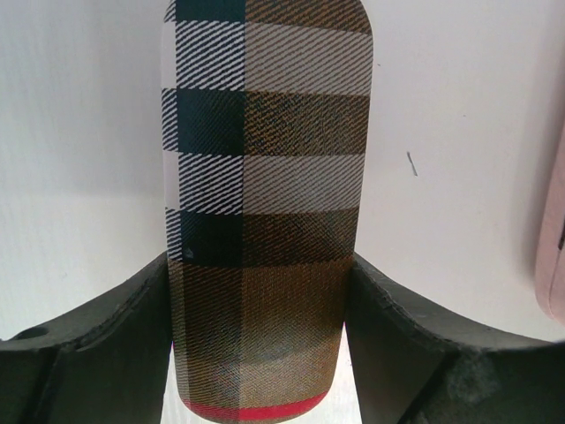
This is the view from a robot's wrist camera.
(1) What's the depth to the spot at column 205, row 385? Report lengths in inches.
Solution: 5.0 in, roughly.
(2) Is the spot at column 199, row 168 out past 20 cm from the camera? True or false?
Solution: False
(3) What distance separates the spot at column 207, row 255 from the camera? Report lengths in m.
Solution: That's 0.111 m.
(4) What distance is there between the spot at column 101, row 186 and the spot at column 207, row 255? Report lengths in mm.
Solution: Around 85 mm.
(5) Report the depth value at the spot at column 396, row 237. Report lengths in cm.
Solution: 19.1 cm from the camera.
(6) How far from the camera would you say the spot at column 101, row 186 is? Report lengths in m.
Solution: Estimated at 0.167 m.
